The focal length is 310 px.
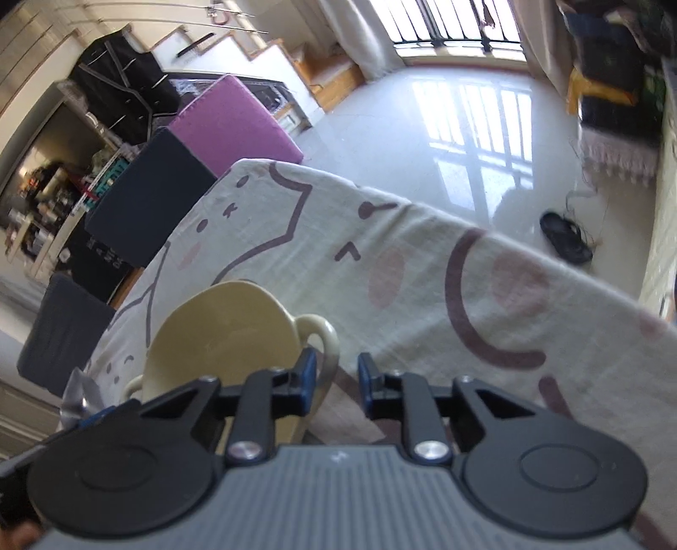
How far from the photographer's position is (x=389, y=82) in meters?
2.00

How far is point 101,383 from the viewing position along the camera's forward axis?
1.298 feet

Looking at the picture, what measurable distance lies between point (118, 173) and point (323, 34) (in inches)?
80.27

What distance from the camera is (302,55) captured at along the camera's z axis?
2088 millimetres

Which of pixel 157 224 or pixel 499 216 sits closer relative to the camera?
pixel 157 224

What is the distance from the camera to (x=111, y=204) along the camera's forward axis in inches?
27.34

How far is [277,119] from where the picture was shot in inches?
76.15

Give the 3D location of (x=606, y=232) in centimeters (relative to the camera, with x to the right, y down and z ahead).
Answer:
(95.8, -19.8, 80.6)

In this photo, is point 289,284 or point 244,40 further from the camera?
point 244,40

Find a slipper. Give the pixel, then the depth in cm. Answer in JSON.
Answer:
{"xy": [566, 241], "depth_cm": 85.8}

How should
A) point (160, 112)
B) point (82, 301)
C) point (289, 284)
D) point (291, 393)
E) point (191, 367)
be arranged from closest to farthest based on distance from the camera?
point (291, 393), point (191, 367), point (289, 284), point (82, 301), point (160, 112)

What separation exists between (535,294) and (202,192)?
920 mm

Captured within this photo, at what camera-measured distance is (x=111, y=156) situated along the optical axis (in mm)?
1382

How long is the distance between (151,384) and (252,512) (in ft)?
0.58

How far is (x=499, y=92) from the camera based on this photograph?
1.44 metres

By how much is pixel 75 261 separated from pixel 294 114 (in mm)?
1783

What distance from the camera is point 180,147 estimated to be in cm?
73.9

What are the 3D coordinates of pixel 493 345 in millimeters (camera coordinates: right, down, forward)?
(83, 31, 152)
